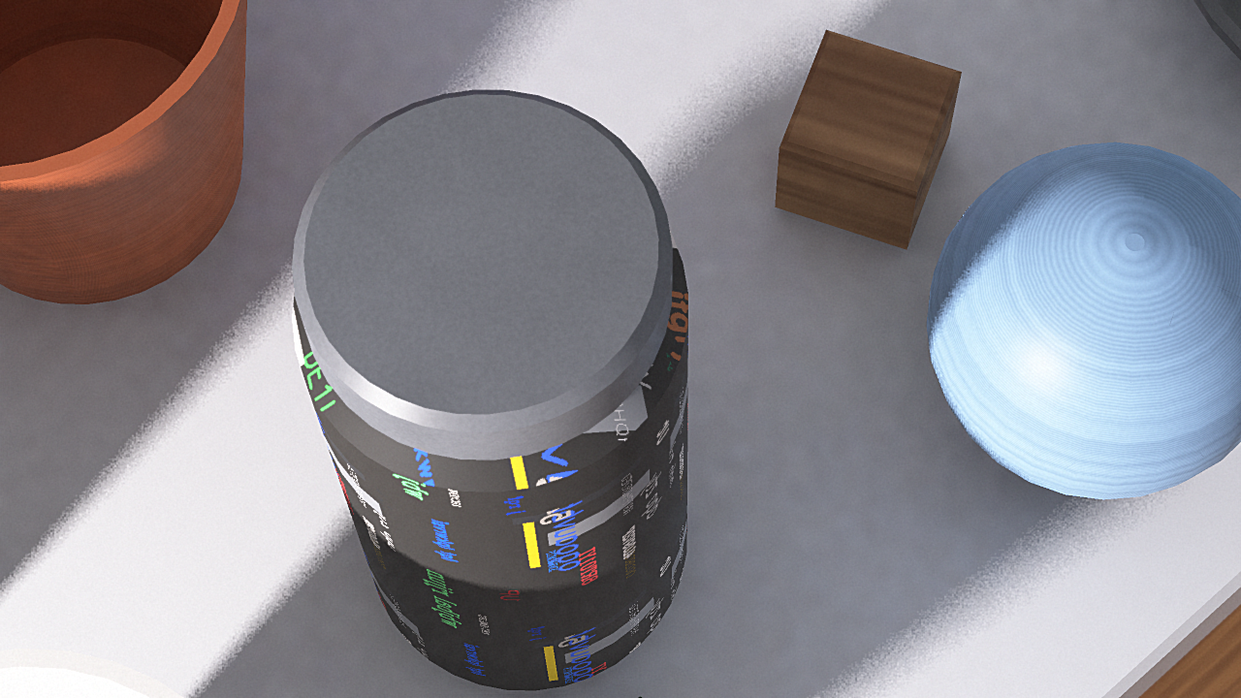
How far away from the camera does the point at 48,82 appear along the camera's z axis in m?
0.543

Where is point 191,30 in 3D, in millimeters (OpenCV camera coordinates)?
(-88, -65, 530)

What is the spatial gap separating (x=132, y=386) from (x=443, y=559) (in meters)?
0.123

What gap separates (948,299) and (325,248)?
0.137 metres

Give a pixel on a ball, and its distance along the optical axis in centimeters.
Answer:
[1095,320], 45.2 centimeters

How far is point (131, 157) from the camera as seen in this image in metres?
0.459

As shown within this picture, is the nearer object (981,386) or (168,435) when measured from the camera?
(981,386)

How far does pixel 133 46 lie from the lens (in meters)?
0.546

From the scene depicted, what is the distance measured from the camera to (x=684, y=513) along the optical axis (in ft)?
1.535

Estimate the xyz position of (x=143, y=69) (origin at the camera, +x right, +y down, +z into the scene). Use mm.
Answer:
(-101, -59, 544)

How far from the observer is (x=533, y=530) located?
15.98 inches

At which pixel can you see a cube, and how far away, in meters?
[866,139], 0.506 meters

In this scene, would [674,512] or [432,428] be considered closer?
[432,428]

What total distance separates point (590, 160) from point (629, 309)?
2.5 centimetres

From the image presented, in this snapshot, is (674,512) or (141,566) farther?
(141,566)

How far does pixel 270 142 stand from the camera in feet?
1.775

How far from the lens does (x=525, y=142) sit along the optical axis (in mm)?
389

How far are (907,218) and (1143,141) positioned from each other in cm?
5.9

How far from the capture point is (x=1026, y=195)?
467 mm
